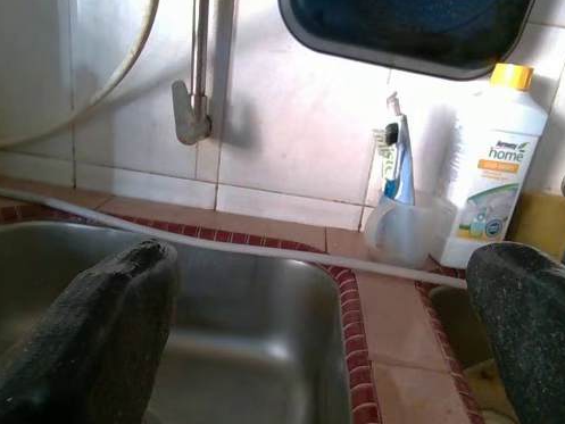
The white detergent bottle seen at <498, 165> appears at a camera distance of 49 cm.
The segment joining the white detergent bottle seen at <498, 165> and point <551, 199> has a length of 11 cm.
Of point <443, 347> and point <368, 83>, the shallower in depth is point <443, 347>.
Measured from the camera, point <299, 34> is 52 cm away.
